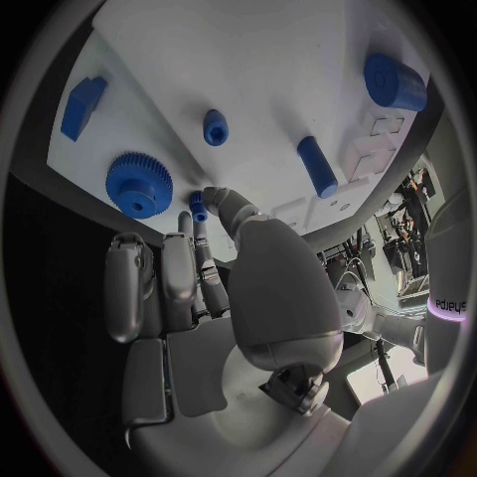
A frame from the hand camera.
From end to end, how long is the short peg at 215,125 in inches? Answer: 0.7 in
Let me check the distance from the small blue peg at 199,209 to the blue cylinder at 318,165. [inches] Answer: 4.2 in
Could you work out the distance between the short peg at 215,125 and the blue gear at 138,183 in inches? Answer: 2.8 in
